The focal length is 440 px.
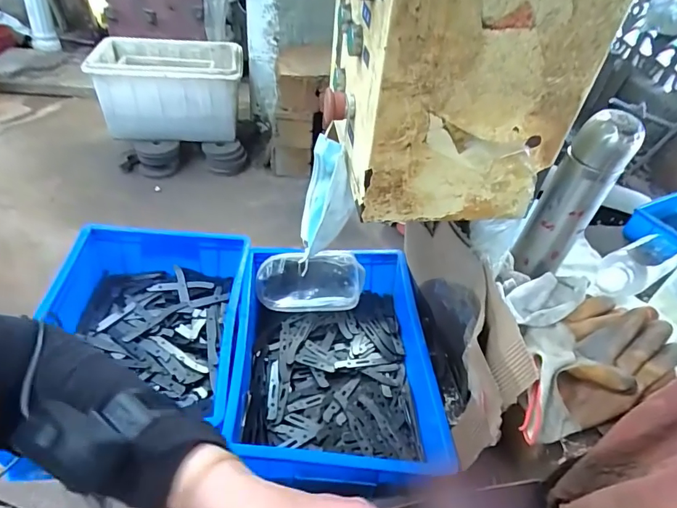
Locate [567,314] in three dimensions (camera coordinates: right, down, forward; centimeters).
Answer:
(27.5, 7.3, 52.5)

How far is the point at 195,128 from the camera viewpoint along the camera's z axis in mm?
2004

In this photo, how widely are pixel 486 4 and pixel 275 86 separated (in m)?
1.969

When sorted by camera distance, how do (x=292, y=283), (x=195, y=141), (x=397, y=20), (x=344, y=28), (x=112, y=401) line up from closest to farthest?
(x=112, y=401)
(x=397, y=20)
(x=344, y=28)
(x=292, y=283)
(x=195, y=141)

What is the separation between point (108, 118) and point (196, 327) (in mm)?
1733

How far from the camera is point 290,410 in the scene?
67.9cm

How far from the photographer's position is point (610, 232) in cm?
79.4

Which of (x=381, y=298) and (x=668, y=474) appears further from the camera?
(x=381, y=298)

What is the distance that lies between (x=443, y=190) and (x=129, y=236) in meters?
0.616

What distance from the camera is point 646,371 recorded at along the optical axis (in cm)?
46.9

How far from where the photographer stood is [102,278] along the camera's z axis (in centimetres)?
85.4

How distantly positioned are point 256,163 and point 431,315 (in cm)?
167.2

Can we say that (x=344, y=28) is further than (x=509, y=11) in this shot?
Yes

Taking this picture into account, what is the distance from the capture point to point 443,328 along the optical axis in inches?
28.45

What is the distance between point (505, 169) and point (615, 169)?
0.154m

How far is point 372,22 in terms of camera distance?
394 mm

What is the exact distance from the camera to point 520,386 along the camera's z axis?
452 millimetres

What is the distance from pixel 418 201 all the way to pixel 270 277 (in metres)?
0.411

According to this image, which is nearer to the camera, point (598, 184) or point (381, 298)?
point (598, 184)

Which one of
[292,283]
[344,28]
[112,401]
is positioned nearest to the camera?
[112,401]

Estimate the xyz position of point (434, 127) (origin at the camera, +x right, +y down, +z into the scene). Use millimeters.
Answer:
(89, -117, 404)

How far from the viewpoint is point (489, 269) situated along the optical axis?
0.530 m

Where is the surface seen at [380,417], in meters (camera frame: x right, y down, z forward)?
(0.064, 0.250, 0.666)
